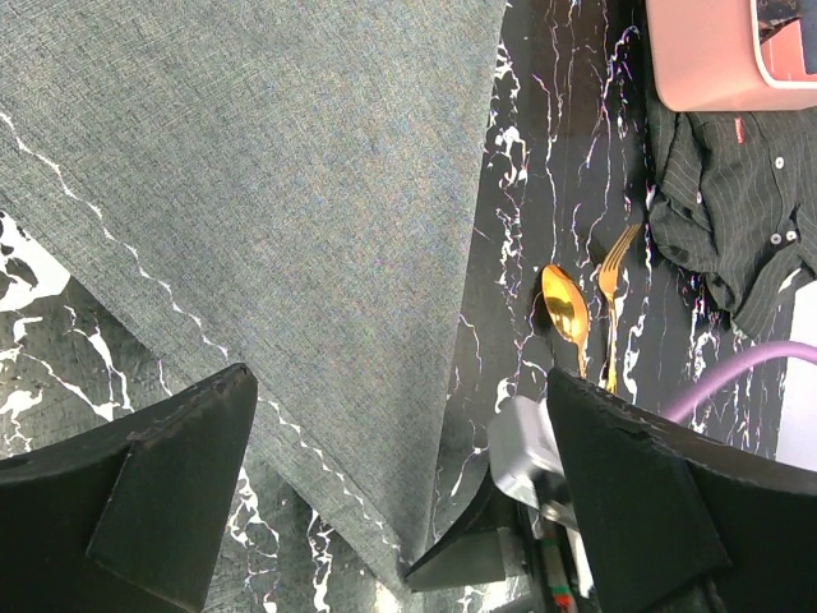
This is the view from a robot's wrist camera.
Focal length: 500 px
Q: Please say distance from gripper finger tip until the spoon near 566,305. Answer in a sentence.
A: The fingertips are 29.2 centimeters from the spoon near 566,305.
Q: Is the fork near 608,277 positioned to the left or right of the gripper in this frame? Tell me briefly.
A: My answer: right.
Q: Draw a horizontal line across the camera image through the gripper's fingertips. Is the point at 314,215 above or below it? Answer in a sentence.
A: The point at 314,215 appears above the gripper's fingertips in the camera image.
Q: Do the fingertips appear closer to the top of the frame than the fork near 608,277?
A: No.
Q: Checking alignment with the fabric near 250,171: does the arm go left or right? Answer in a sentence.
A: That's left.
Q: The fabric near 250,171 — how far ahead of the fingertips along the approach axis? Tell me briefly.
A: The fabric near 250,171: 14.5 centimeters.
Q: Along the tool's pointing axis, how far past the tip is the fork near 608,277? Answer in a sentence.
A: That'd be 23.5 centimeters.
